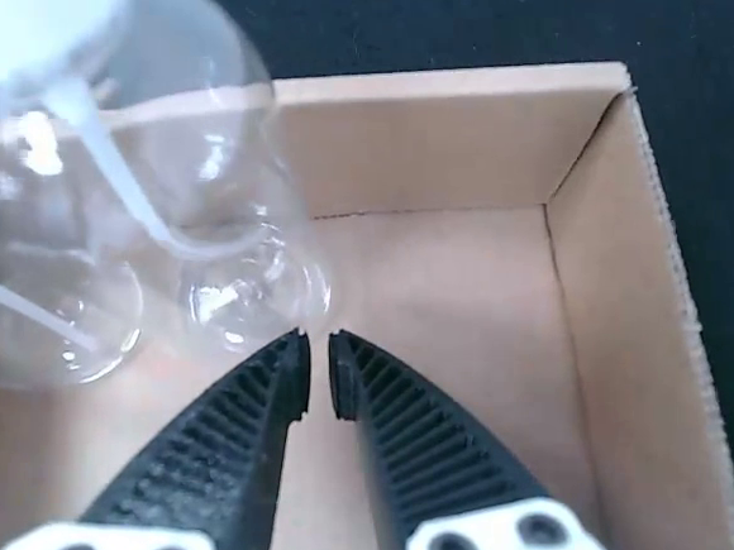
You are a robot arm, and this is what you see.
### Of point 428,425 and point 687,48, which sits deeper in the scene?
The more distant is point 687,48.

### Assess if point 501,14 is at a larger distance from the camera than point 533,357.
yes

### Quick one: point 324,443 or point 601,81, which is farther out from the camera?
Point 324,443, I'd say.

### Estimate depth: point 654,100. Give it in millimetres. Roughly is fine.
Approximately 172 mm.

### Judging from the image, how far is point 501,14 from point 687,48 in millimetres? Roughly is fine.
Around 57 mm.

